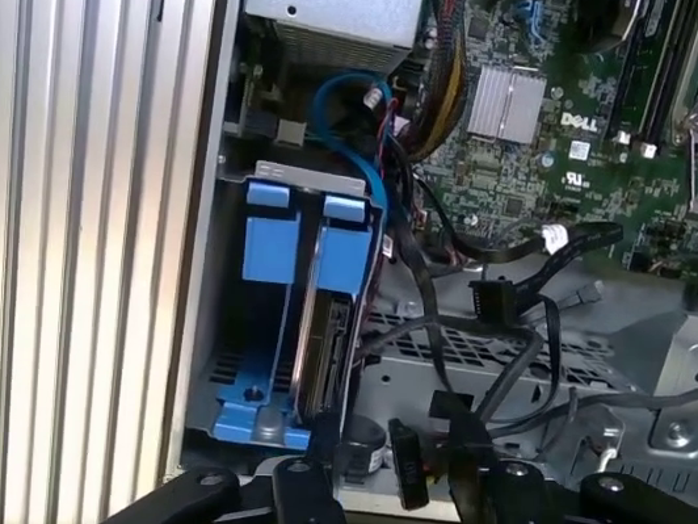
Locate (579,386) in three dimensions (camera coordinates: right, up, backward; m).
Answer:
(0.133, -0.072, -0.297)

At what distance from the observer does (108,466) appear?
40.2 cm

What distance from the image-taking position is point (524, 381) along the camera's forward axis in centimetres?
29.6

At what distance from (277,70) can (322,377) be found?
0.14 m

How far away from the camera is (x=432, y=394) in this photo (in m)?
0.29

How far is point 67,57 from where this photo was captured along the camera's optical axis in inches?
13.27

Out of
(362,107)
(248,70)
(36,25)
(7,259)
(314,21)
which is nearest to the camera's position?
(314,21)

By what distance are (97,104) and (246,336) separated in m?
0.18

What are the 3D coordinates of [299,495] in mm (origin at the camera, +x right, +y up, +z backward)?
(-10, -46, -100)

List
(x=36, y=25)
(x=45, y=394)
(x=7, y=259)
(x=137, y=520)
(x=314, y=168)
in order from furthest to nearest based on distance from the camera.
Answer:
(x=45, y=394) → (x=7, y=259) → (x=36, y=25) → (x=314, y=168) → (x=137, y=520)

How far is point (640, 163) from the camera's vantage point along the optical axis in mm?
352

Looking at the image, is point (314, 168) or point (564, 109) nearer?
point (314, 168)

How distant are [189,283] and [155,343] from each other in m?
0.20

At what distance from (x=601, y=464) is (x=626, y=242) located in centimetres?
18.4

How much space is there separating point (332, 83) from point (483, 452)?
0.643 ft

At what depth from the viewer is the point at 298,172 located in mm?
207

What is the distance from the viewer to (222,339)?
31.4cm

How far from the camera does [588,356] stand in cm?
35.7

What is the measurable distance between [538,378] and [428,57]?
0.678ft

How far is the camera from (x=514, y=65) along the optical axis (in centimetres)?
33.2

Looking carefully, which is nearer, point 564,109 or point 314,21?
point 314,21

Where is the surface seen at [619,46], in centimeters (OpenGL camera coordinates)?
(17.6, 14.0, -33.5)

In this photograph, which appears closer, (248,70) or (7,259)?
(248,70)
